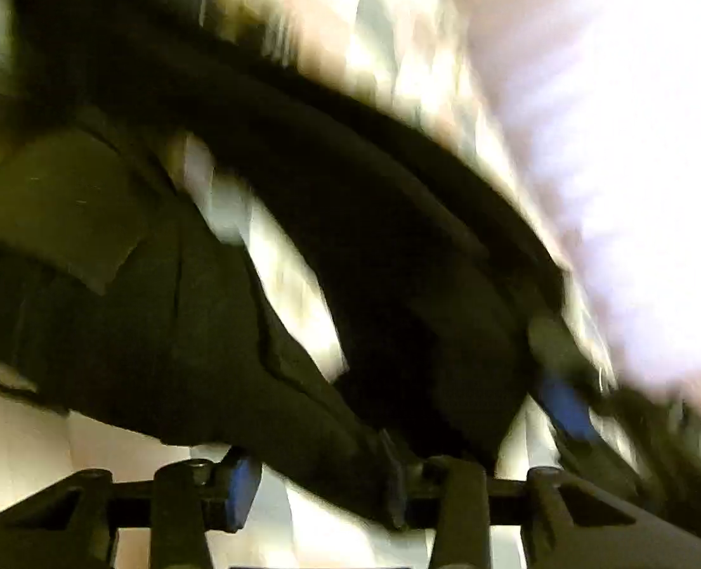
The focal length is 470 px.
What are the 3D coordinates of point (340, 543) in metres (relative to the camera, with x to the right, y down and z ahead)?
(-0.008, 0.284, 0.473)

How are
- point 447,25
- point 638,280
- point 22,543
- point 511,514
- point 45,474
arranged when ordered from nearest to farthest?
point 22,543 < point 511,514 < point 45,474 < point 447,25 < point 638,280

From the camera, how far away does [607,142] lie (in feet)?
5.041

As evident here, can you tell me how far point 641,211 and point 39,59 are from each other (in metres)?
1.888

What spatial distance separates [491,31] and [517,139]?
0.430 metres

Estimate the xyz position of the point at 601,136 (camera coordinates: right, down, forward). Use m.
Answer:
(0.926, -0.566, 1.537)

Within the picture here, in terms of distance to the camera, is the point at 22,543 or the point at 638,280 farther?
the point at 638,280

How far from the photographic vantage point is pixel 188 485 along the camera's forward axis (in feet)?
0.290

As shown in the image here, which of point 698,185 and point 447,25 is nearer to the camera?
point 447,25

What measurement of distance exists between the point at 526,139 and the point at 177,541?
187.6 centimetres

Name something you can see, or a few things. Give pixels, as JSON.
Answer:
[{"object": "black garment", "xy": [177, 303]}]

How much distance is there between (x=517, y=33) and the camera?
4.925 ft

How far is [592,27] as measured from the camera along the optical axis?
1342mm

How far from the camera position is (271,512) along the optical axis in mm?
430

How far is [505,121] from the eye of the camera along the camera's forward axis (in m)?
1.703

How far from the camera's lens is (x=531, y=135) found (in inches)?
66.11

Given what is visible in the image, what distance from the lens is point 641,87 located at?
135.6 centimetres

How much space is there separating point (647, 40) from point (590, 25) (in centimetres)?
21.1
